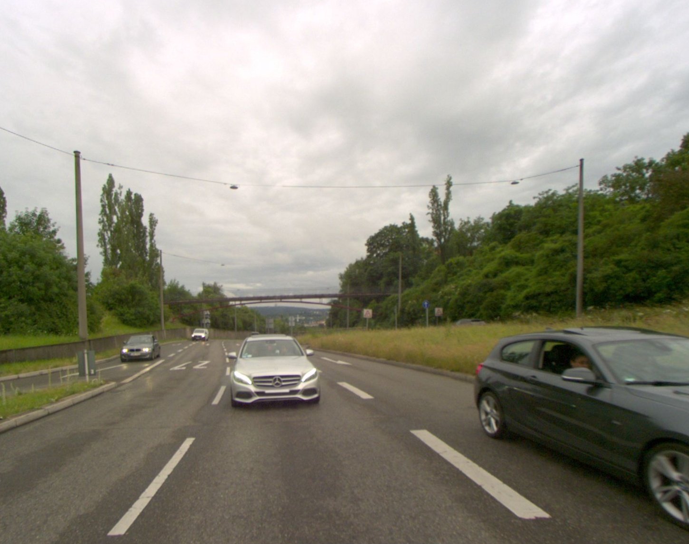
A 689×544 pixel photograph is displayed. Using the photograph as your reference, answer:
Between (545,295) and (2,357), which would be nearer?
(2,357)

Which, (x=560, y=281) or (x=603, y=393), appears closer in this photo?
(x=603, y=393)

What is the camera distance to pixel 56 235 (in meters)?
30.6

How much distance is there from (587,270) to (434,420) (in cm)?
3003

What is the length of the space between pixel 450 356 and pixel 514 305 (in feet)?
94.0

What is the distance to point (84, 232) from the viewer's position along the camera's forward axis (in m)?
24.4

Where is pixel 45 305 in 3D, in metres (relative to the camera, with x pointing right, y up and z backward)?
(-19.00, -2.12, -25.33)

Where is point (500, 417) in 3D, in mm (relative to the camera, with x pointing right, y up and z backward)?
(1939, -1876, -5593)

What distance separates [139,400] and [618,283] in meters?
29.1

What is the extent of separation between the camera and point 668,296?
88.3 ft

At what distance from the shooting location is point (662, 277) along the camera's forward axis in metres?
27.5

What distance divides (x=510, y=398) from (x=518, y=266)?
44.2m

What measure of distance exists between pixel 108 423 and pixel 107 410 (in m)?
1.60

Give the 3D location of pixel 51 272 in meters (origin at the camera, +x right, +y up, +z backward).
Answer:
(-18.68, -0.05, -25.65)

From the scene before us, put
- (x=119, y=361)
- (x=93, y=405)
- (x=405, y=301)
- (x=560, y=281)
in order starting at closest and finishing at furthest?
1. (x=93, y=405)
2. (x=119, y=361)
3. (x=560, y=281)
4. (x=405, y=301)

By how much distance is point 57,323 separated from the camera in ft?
84.7

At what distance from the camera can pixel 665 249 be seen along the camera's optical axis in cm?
2891

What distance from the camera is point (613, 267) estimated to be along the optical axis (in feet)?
96.5

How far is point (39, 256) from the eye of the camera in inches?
997

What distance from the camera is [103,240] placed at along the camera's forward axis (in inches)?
2472

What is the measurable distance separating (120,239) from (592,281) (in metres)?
61.9

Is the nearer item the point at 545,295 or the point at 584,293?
the point at 584,293

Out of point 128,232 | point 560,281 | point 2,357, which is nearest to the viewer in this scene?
point 2,357
